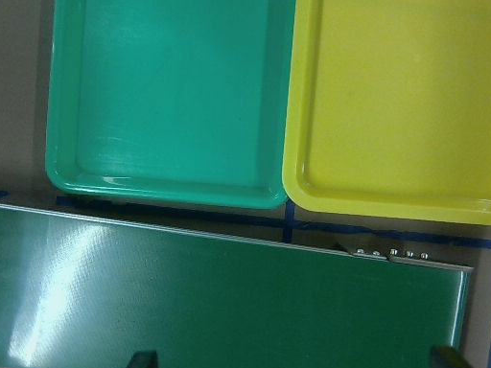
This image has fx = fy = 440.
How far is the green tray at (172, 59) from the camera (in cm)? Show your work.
Real span ≈ 23.7 cm
Edge pixels: (51, 77), (286, 88)
Span in pixels = √((286 - 51)² + (88 - 77)²) = 235 px
Depth = focal length × real span / span in pixels = 440 × 23.7 / 235 = 44.4 cm
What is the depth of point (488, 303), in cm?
48.1
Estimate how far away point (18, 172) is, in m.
0.47
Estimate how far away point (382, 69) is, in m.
0.47
